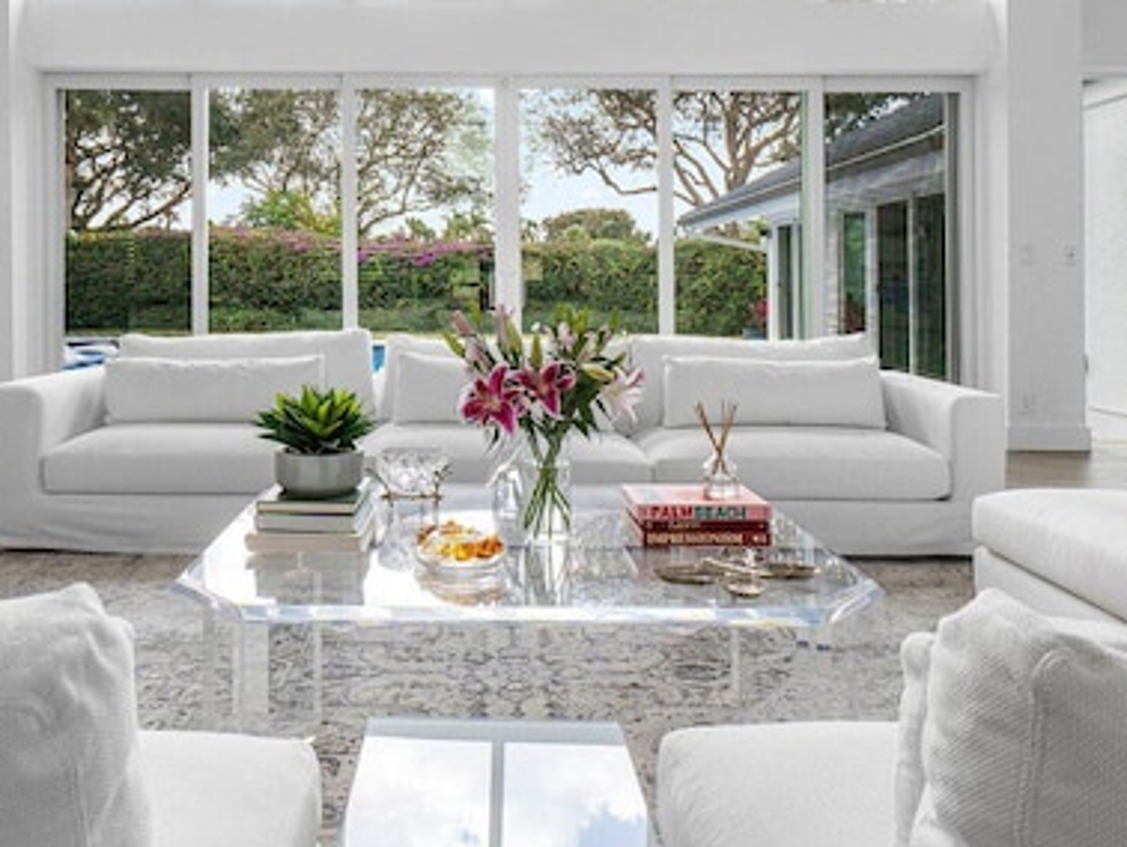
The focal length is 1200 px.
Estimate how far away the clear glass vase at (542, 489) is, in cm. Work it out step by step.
Opposite edges: (553, 440), (543, 540)
Real span ≈ 24.1 cm
Span in the image = sqrt((553 - 543)^2 + (540 - 440)^2) = 100 px
Distance = focal length * real span / span in the image = 1200 * 24.1 / 100 = 289.2 cm
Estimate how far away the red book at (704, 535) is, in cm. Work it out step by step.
Opposite edges: (639, 539), (771, 534)
Real span ≈ 30.5 cm
Span in the image = sqrt((771 - 639)^2 + (539 - 534)^2) = 132 px
Distance = focal length * real span / span in the image = 1200 * 30.5 / 132 = 277.3 cm
